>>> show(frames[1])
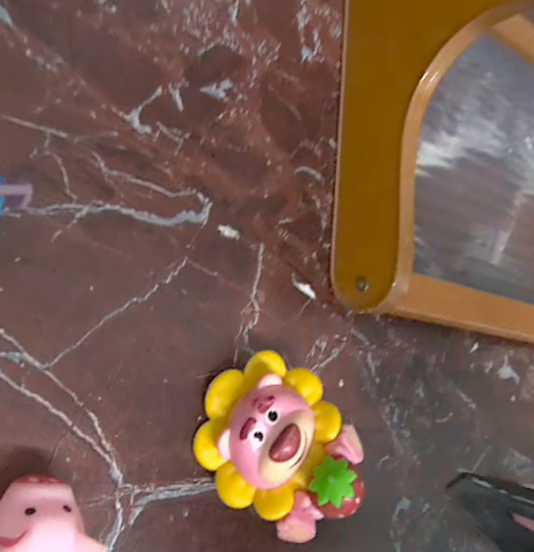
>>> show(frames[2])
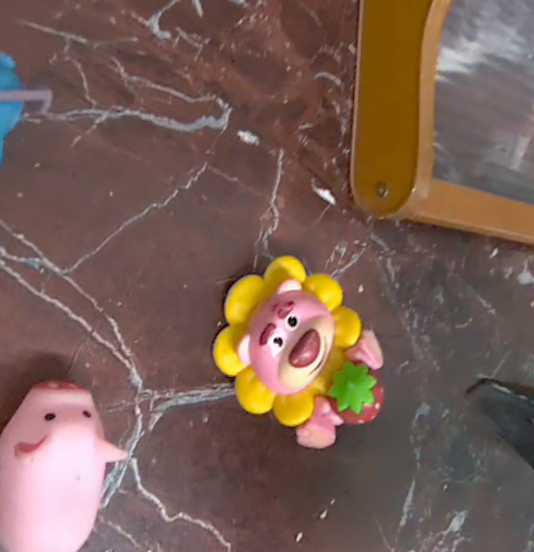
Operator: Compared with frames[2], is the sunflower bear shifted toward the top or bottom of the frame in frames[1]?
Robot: Bottom
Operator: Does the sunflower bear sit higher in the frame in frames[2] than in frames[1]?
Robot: Yes
